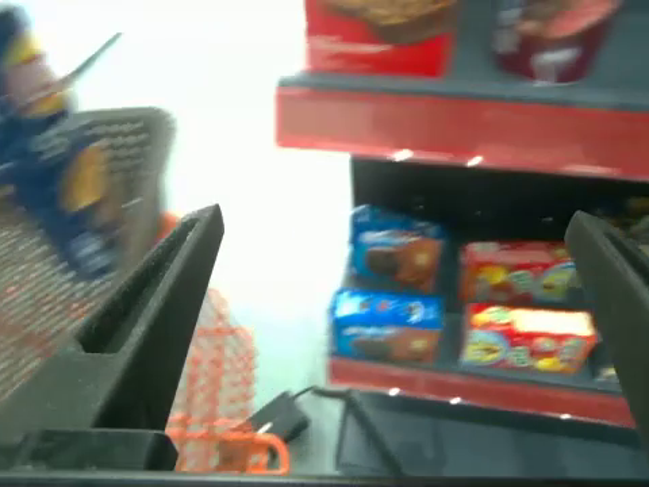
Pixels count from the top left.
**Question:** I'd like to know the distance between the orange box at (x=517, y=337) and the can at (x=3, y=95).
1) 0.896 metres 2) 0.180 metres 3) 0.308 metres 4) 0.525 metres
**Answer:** 4

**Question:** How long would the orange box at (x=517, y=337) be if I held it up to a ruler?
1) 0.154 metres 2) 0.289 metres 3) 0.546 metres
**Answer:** 1

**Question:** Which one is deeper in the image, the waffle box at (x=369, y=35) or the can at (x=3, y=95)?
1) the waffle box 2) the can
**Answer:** 1

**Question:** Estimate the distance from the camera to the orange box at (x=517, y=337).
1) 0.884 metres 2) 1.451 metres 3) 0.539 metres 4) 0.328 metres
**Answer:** 3

